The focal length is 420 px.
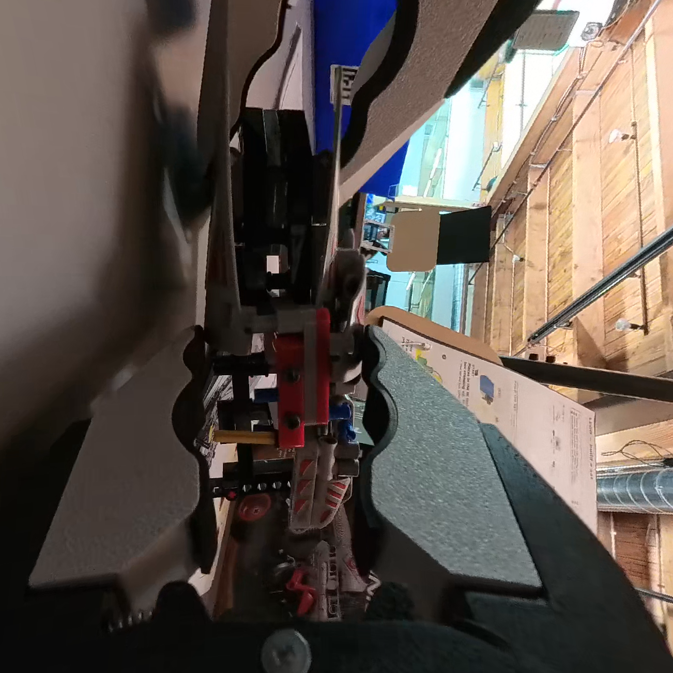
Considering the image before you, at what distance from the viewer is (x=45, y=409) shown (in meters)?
0.092

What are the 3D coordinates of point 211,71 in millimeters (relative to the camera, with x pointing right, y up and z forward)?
(-42, 84, 136)

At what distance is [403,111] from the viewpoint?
5.96 inches

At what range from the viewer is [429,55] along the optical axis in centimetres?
14.4

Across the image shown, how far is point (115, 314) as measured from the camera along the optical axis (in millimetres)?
120

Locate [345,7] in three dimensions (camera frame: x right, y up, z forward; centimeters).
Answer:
(0.2, 27.4, 37.7)

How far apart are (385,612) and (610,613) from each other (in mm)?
31

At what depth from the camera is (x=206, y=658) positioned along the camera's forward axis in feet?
0.147

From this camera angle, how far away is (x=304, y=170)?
146mm

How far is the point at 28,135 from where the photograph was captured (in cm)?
8.1

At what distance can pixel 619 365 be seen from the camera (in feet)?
14.923

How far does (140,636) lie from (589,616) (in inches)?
2.36

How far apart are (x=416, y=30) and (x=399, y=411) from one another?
0.119 meters

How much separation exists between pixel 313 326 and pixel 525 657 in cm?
9.3

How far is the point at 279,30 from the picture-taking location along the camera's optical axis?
132mm

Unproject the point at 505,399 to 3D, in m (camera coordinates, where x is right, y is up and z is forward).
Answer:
(0.224, -0.092, 0.601)
